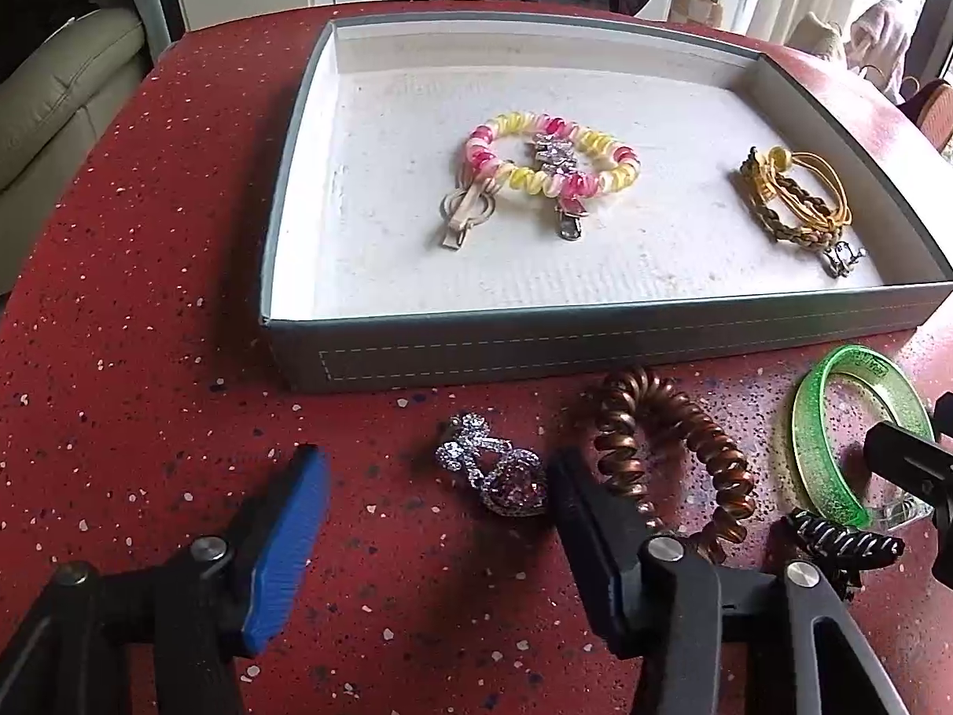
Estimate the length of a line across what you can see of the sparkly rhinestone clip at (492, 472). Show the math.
Actual span ≈ 1.7 cm
Opposite edges: (477, 495), (512, 443)
Apparent span = √((512 − 477)² + (495 − 443)²) = 63 px
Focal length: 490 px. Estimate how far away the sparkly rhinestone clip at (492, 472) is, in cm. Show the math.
Depth = focal length × actual span / apparent span = 490 × 1.7 / 63 = 13.2 cm
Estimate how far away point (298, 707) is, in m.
0.090
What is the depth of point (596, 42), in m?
0.245
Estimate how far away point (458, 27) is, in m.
0.237
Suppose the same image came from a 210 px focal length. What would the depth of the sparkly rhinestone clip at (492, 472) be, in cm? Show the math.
Depth = focal length × actual span / apparent span = 210 × 1.7 / 63 = 5.7 cm
